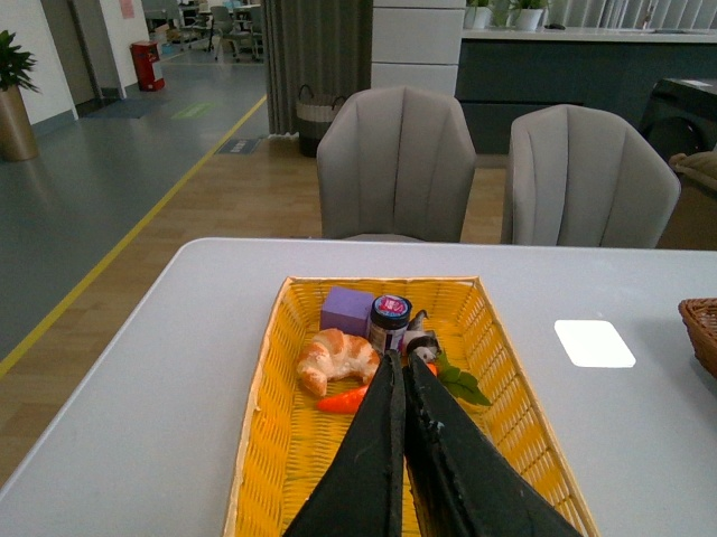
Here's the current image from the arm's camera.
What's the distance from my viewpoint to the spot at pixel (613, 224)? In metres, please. about 1.145m
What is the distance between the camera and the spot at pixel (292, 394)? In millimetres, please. about 510mm
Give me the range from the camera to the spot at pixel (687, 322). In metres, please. about 0.578m
